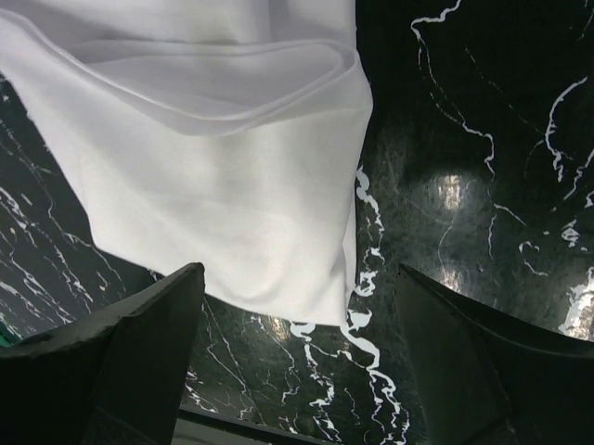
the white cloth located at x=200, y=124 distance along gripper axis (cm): 4.7
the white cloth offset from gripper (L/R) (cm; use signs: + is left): +3.9
